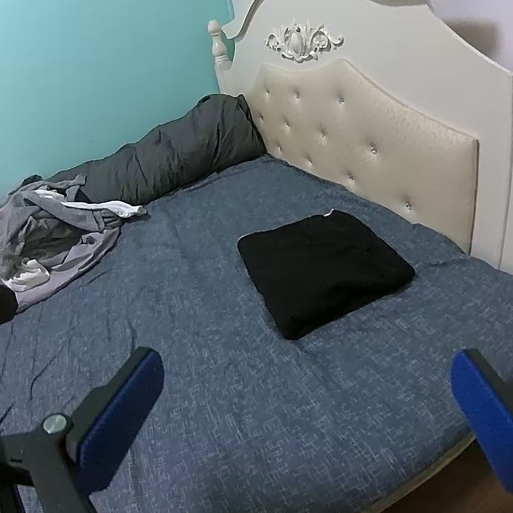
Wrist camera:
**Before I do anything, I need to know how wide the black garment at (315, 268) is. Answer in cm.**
Approx. 22.3 cm.

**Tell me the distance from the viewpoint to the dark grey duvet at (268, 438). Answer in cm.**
Approx. 37.9 cm.

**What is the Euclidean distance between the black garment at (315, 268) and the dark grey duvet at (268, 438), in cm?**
Approx. 27.9 cm.

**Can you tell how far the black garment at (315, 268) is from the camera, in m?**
Approx. 0.564 m.

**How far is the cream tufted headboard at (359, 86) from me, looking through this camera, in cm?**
Approx. 62.7 cm.

